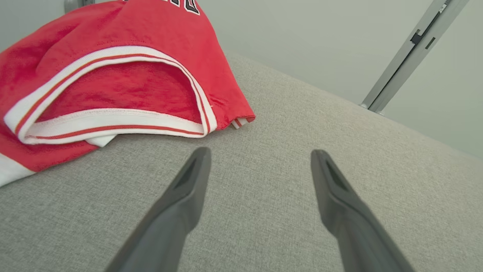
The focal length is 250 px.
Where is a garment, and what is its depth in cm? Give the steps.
Position in the image: (119, 71)
Edge pixels: (58, 18), (105, 144)
Span in pixels = √((105 - 58)² + (144 - 18)²) = 134 px
Actual span ≈ 11.4 cm
Distance from the camera = focal length · actual span / span in pixels = 250 · 11.4 / 134 = 21.3 cm
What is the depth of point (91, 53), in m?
0.21
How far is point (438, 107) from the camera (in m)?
0.79
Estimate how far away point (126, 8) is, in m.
0.23
